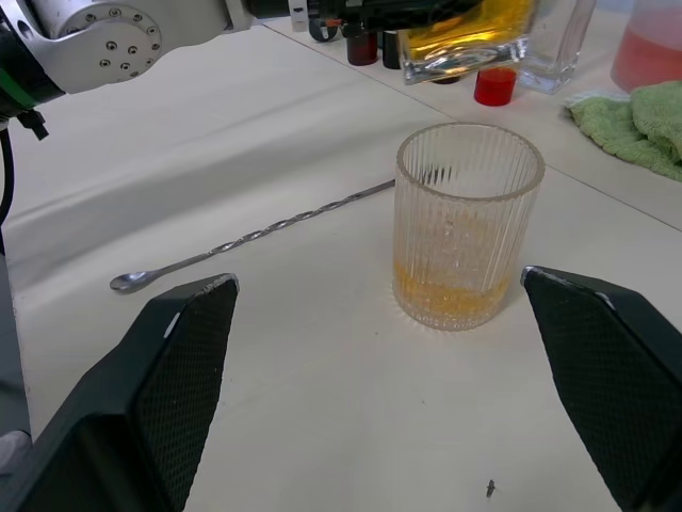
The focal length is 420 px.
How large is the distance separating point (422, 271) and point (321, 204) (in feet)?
0.430

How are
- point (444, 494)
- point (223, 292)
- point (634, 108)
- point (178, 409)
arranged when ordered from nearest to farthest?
point (178, 409), point (223, 292), point (444, 494), point (634, 108)

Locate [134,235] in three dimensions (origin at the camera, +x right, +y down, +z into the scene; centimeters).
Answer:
(-15.4, -1.2, 31.0)

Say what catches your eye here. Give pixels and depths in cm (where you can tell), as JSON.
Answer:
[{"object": "glass", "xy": [467, 223]}, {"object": "small red cap", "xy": [494, 86], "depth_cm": 41.2}]

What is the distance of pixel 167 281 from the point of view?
0.902 feet

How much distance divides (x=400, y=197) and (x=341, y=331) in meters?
0.086

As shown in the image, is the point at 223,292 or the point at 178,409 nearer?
the point at 178,409

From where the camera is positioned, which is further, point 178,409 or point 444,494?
point 444,494

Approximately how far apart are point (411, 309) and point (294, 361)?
0.239 ft

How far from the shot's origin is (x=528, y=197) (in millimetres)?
179

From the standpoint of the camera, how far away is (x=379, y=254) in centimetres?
28.6

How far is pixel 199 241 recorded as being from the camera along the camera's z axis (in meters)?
0.302

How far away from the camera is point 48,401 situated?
218mm

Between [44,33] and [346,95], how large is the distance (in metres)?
0.289

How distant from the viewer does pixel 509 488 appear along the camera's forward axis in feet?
0.586

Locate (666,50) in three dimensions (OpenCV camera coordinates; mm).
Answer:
(290, -179, 371)

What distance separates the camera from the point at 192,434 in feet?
0.241

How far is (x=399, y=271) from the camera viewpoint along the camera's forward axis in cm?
24.0
